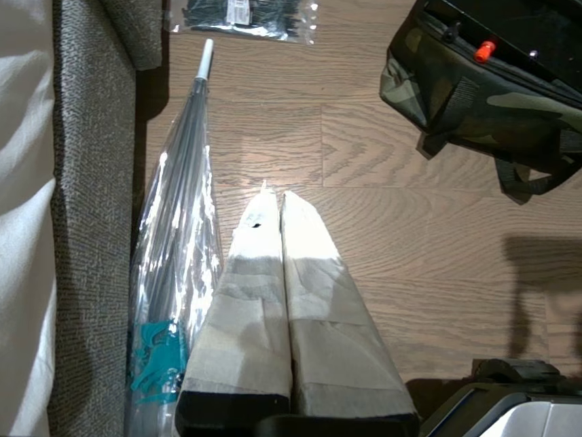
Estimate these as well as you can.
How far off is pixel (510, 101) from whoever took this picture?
23.2 inches.
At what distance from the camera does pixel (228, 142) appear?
26.3 inches.
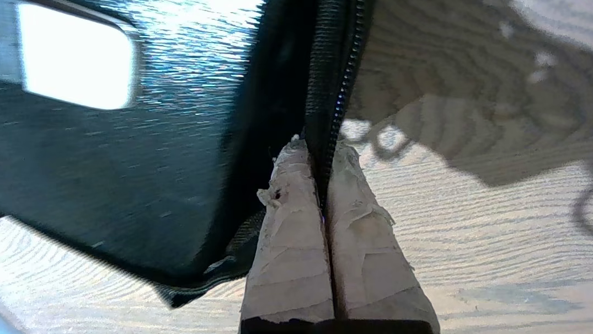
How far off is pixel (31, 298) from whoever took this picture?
17.0 inches.
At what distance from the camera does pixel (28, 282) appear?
16.4 inches.
